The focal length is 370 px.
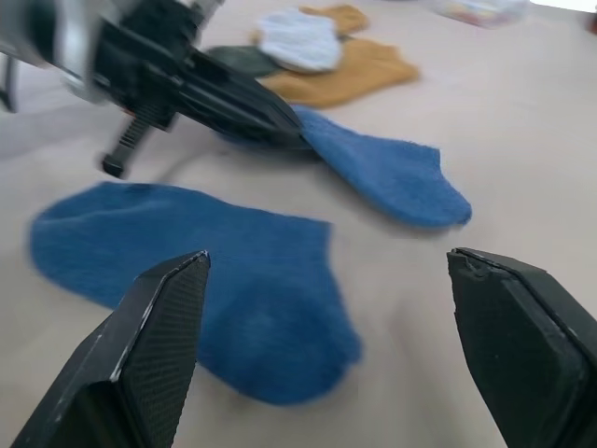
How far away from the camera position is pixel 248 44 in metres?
0.38

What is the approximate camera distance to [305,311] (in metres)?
0.14

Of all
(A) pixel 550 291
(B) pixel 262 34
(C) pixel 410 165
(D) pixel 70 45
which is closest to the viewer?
(A) pixel 550 291

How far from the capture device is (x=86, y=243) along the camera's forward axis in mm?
174

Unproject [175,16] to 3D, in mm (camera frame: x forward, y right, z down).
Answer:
(172, -57, -100)

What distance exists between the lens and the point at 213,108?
18.4 centimetres

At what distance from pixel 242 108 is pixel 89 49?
0.07 metres

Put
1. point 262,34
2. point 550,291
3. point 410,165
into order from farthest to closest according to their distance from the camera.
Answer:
point 262,34 > point 410,165 > point 550,291

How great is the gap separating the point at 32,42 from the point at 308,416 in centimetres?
21.1

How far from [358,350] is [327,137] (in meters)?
0.12

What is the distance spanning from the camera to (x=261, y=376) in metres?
0.13

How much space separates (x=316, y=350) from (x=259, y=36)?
0.32 metres

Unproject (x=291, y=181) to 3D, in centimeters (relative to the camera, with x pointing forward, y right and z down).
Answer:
(21.9, -0.2, -2.7)

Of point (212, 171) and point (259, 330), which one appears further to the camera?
point (212, 171)

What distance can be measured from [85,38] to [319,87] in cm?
18.4

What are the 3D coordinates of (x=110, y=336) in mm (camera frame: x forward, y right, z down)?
(62, -32, 19)

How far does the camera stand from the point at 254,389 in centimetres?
12.5

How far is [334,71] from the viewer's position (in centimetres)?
32.0

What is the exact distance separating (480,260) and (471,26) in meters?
0.47

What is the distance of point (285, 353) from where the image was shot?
0.13m

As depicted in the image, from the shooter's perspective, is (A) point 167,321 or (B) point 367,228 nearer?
(A) point 167,321

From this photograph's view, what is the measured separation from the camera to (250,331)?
0.458 ft
